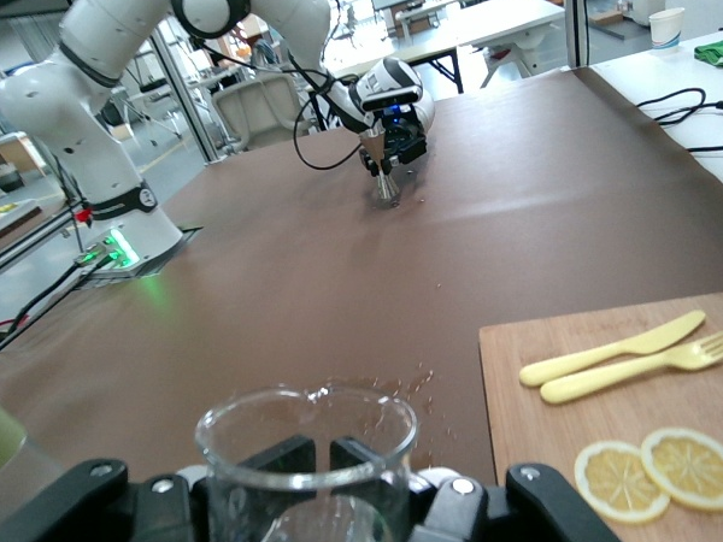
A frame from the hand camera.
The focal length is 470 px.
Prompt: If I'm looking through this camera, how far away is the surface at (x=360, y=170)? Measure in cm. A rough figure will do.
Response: Close to 107 cm.

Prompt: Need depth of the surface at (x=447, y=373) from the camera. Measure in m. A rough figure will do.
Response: Maybe 0.47 m.

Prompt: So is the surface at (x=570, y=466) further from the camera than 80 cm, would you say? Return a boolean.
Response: False

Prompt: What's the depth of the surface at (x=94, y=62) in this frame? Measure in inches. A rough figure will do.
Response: About 32 in.

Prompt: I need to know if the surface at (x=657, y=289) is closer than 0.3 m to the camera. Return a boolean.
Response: False

